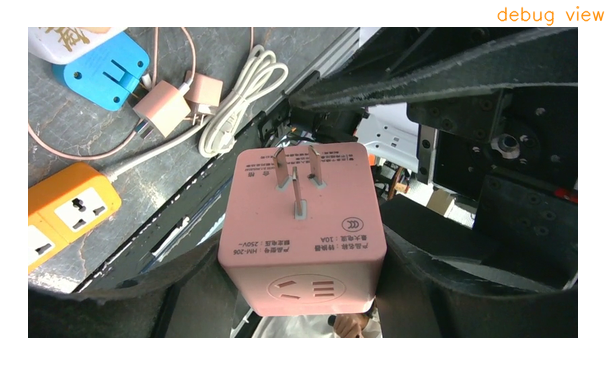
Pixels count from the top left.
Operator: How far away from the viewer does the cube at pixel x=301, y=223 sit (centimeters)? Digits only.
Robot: 10.9
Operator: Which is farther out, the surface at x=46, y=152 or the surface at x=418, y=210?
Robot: surface at x=46, y=152
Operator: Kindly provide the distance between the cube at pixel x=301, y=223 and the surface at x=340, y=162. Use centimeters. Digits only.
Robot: 3.5
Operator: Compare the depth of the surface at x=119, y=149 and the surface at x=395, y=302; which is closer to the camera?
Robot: surface at x=395, y=302
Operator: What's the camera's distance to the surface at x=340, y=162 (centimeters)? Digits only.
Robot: 12.8
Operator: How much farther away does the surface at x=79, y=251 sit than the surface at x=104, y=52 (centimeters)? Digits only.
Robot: 7.2
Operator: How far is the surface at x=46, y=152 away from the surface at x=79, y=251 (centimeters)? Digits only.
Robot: 11.9
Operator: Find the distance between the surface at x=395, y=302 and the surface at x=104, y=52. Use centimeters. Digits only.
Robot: 28.5
